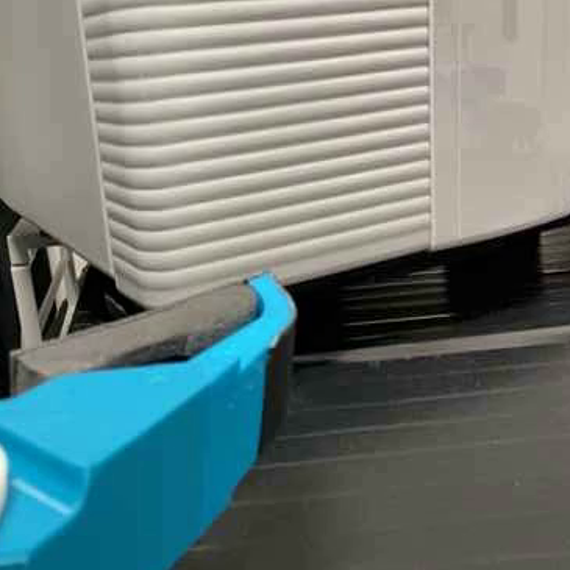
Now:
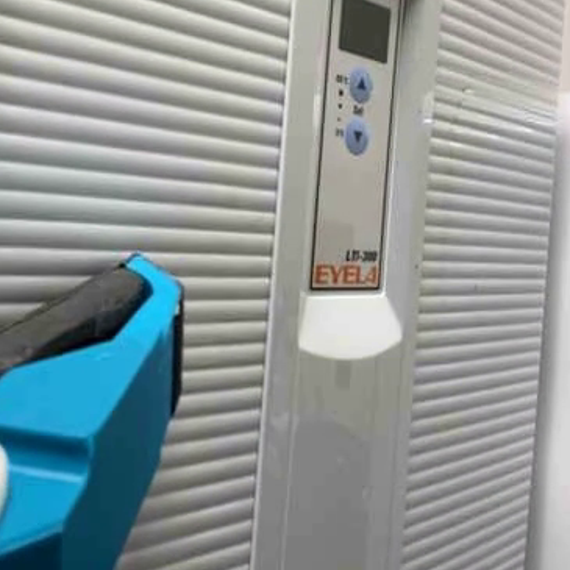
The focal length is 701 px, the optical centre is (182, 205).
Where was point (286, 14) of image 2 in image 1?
out of view
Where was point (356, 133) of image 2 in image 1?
out of view
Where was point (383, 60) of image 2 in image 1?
out of view
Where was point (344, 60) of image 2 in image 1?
out of view
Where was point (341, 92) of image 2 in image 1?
out of view
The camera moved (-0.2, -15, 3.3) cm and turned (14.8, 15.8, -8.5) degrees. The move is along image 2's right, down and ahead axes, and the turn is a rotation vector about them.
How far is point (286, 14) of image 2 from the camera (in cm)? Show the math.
In image 1: out of view, so can't triangulate
Estimated depth: about 21.8 cm
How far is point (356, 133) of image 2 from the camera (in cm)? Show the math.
In image 1: out of view, so can't triangulate
Estimated depth: about 24.7 cm
